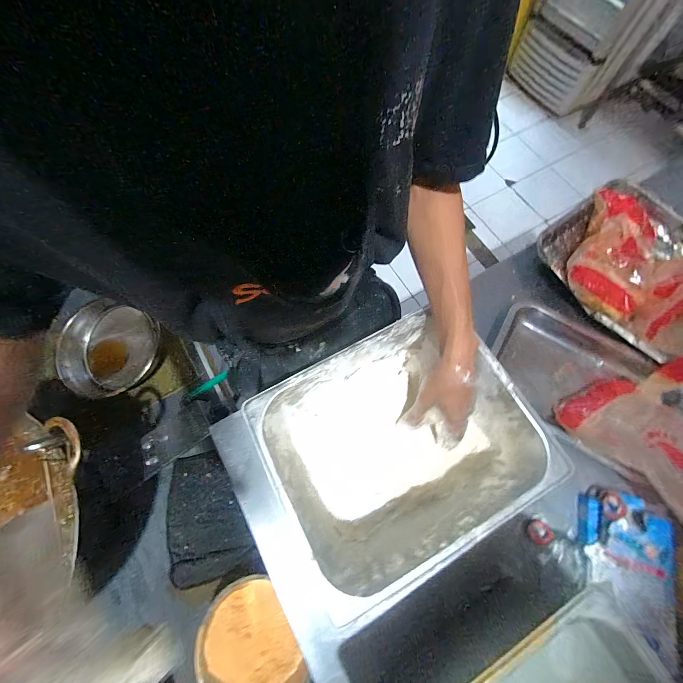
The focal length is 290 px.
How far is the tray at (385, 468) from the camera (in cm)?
42.4
